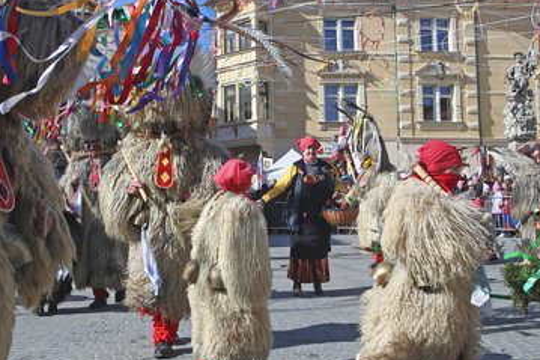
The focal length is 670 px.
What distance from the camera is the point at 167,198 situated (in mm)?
5411

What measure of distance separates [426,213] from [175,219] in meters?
2.14

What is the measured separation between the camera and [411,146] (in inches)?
1164

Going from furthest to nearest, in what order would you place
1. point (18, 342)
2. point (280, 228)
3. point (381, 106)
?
point (381, 106), point (280, 228), point (18, 342)

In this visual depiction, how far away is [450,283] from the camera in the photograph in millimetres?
3936

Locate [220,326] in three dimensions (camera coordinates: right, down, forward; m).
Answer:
(-0.32, 0.95, 4.34)

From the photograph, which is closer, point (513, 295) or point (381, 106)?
point (513, 295)

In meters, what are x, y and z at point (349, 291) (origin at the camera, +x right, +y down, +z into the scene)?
(1.13, 1.58, 9.51)

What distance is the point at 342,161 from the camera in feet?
38.4

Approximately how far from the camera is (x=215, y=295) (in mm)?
4382

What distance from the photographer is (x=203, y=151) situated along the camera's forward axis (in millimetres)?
5356

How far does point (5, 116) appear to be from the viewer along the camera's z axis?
118 inches

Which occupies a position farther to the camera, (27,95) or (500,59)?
(500,59)

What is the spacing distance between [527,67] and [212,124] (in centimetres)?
1425

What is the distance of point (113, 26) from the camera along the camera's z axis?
3245 millimetres

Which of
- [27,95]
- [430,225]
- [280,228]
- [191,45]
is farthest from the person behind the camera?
[280,228]

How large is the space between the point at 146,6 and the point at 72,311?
584 centimetres

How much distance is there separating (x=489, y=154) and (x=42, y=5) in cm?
997

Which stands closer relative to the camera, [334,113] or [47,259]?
[47,259]

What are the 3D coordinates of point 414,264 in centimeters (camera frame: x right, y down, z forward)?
(84, 49, 392)

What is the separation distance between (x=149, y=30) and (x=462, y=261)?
2186 millimetres

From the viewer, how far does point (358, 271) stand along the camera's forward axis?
1199 centimetres

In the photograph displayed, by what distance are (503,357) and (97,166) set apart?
4.91 meters
